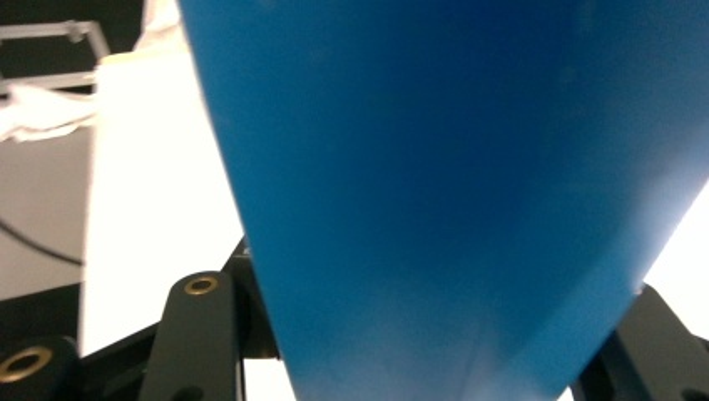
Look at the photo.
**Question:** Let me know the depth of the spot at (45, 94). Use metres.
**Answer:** It's 1.63 metres away.

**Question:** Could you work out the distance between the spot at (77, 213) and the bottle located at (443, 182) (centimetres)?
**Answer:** Straight line: 152 centimetres.

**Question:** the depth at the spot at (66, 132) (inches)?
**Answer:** Approximately 62 inches.

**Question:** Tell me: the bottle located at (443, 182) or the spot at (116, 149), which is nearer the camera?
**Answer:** The nearer one is the bottle located at (443, 182).

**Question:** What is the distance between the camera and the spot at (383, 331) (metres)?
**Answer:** About 0.06 metres.

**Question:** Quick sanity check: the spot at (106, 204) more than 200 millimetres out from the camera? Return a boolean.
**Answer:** true

